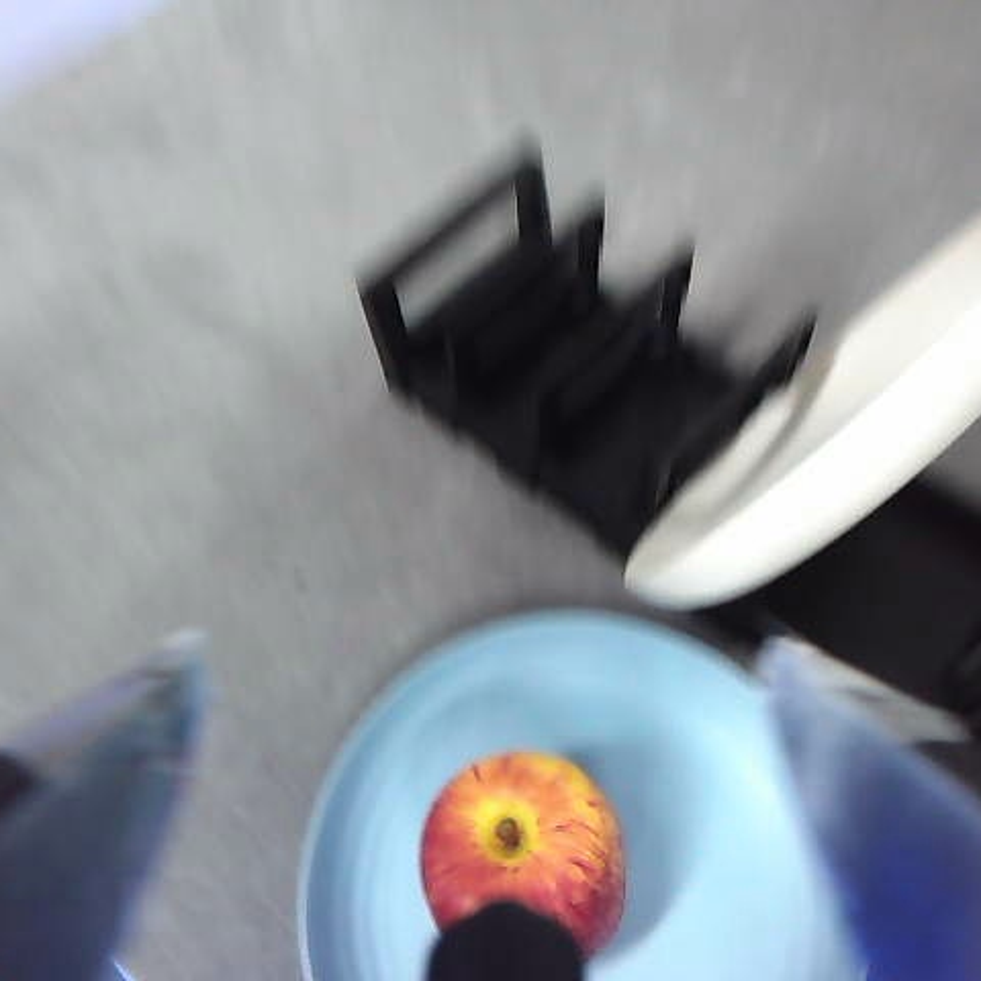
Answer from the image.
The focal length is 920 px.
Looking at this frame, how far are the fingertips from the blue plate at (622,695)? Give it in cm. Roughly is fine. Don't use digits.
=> Twenty-six centimetres.
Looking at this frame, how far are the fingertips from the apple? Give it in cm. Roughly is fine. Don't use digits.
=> Nineteen centimetres.
